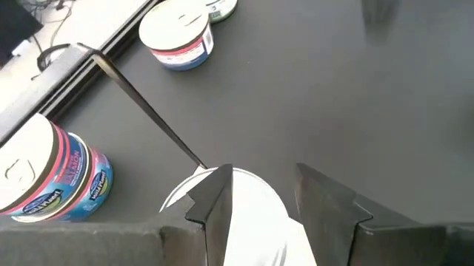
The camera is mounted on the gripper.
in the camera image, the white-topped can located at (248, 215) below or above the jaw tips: below
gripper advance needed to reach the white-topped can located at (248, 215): 1.0 cm
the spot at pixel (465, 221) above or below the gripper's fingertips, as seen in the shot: below
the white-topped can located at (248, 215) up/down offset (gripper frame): down: 2.9 cm
